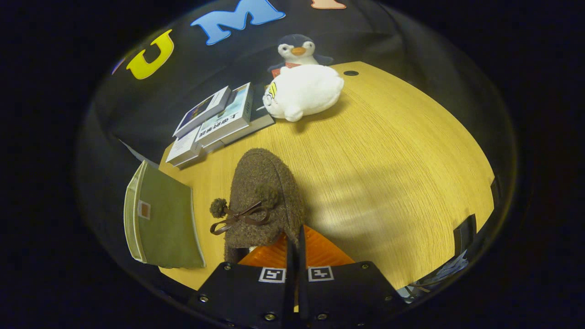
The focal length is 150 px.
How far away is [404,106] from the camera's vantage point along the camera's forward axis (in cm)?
26.2

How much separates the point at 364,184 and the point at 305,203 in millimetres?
101

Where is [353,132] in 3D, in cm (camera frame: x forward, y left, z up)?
(27.4, -11.3, 8.6)

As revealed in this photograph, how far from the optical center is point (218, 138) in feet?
1.167

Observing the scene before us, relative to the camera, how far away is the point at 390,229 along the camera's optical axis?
168 millimetres

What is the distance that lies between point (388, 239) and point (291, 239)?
0.152 meters

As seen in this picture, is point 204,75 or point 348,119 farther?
point 204,75

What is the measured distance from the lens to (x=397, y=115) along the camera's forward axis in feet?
0.845

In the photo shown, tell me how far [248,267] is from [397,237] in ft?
0.655

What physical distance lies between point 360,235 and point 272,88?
37.1 centimetres

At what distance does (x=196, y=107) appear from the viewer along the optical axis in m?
0.457

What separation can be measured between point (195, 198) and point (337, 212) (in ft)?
1.166

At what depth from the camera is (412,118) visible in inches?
9.47

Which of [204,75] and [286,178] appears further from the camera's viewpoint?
[204,75]

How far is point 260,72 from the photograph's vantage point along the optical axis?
0.525m

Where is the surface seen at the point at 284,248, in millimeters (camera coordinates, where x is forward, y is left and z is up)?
(102, 10, -70)

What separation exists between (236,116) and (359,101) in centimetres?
30.8

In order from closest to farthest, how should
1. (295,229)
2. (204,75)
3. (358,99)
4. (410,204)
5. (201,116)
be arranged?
(295,229) < (410,204) < (358,99) < (201,116) < (204,75)

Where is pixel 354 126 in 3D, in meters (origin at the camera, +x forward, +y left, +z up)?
(0.280, -0.120, 0.103)

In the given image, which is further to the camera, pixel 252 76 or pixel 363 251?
pixel 252 76

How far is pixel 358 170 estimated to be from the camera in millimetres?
233

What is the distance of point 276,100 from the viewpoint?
0.295 meters

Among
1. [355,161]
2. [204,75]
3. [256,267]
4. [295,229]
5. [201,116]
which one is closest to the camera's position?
[256,267]
